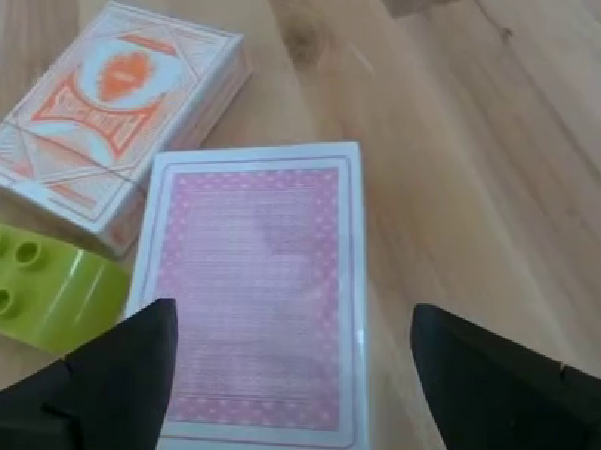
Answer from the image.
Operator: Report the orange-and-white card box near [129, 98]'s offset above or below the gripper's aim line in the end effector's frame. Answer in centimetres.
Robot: up 4.2
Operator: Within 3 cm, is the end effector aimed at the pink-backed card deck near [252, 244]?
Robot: Yep.
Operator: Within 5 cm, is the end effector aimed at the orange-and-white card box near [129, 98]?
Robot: Nope.
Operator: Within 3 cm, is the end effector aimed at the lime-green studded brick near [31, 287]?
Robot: Nope.
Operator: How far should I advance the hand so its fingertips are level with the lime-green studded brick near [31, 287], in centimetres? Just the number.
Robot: 3.2
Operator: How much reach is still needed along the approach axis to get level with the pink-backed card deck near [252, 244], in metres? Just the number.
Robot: 0.028
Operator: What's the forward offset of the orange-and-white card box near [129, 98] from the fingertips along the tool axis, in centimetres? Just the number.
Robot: 8.1
